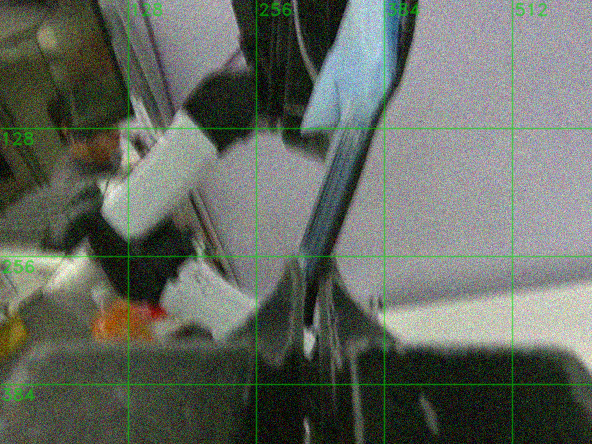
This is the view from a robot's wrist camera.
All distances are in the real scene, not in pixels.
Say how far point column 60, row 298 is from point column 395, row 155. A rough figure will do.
134 cm.

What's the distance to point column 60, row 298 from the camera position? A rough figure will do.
147 cm.

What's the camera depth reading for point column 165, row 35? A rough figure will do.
70 cm.

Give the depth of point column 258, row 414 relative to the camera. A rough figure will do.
4 cm.

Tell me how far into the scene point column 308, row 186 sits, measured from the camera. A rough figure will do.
75 cm.

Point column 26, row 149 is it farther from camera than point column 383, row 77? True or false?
True.

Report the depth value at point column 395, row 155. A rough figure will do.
69 cm.

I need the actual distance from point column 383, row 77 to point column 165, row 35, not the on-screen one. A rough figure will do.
69 cm.

